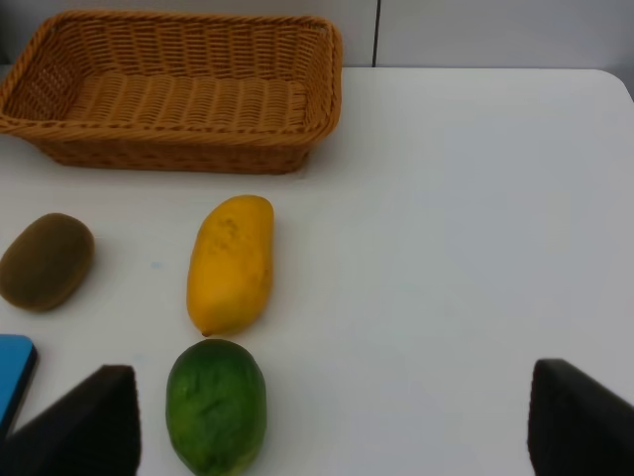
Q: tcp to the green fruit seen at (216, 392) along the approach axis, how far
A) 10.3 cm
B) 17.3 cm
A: B) 17.3 cm
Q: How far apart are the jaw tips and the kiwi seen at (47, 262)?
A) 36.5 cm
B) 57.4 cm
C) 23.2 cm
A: A) 36.5 cm
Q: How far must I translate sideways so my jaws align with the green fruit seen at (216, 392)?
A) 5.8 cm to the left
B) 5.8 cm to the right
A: A) 5.8 cm to the left
